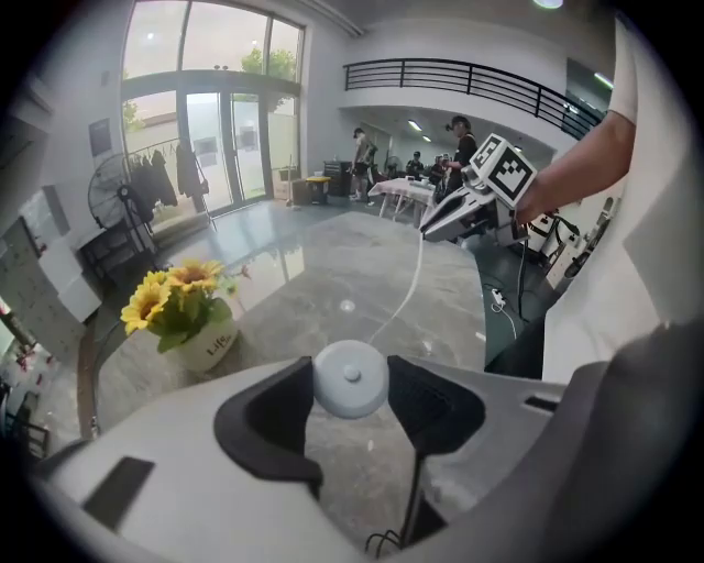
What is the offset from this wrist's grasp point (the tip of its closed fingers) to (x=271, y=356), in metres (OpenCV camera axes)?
(-0.140, 0.080, 0.142)

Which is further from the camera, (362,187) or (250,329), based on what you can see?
(362,187)

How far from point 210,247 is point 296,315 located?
7.976 ft

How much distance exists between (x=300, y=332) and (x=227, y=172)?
12.515 feet

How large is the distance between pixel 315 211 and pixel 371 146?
6.065 ft

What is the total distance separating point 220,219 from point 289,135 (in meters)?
2.56

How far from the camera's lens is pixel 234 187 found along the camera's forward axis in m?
2.75

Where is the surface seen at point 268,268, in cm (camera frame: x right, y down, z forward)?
(-22.0, -2.8, 43.1)

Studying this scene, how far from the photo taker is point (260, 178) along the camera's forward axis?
10.231ft

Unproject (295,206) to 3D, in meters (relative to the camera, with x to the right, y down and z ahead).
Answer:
(-1.112, -1.525, 3.211)

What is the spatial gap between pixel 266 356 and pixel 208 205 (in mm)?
3715

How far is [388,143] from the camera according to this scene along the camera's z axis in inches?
197.58

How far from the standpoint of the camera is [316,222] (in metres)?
2.67

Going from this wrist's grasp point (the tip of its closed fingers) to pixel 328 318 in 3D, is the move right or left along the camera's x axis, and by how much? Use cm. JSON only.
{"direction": "left", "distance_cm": 4.9}

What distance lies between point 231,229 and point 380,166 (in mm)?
5846

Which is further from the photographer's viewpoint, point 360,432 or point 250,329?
point 250,329

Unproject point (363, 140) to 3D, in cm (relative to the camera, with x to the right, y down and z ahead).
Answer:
(30.7, -286.1, 281.2)

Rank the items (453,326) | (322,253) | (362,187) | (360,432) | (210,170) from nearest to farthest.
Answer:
1. (360,432)
2. (453,326)
3. (322,253)
4. (210,170)
5. (362,187)

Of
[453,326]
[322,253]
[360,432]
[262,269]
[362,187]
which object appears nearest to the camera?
[360,432]

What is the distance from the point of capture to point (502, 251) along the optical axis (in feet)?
7.89

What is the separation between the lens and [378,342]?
29.8cm

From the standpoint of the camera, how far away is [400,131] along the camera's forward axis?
14.812 feet

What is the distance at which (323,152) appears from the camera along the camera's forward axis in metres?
3.85

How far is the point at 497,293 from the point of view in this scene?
4.978 feet

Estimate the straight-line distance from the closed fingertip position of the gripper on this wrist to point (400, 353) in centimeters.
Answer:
21.1

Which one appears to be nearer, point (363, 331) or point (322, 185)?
point (363, 331)

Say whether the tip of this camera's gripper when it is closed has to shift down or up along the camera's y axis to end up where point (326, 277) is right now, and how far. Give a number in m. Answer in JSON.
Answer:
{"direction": "up", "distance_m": 0.057}
